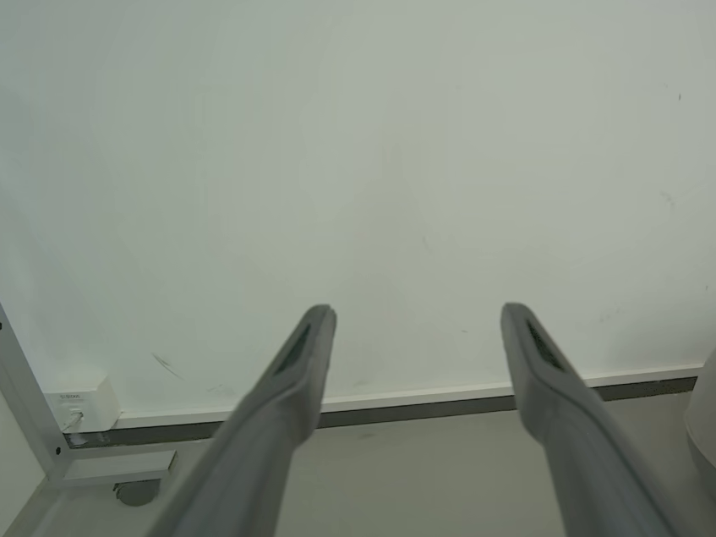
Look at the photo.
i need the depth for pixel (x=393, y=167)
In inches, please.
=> 23 in
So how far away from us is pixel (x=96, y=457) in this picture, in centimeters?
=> 69 cm
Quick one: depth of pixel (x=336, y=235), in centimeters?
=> 63 cm
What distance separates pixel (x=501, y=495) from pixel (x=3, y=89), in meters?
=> 0.88 m
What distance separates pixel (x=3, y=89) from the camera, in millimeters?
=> 538 mm
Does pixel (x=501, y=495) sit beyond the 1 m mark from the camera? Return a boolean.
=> false
